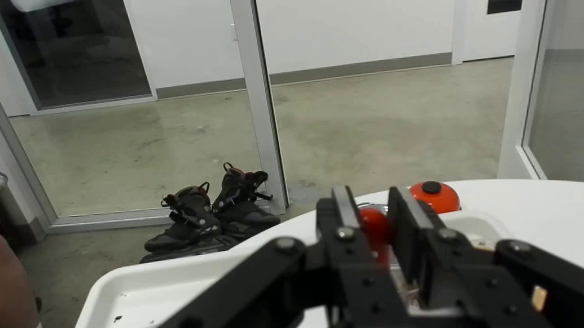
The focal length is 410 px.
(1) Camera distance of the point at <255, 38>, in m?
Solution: 1.346 metres
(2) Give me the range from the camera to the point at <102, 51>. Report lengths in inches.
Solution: 99.9 inches
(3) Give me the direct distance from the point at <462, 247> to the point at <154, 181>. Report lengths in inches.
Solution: 74.9 inches
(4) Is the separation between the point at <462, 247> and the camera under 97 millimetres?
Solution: No
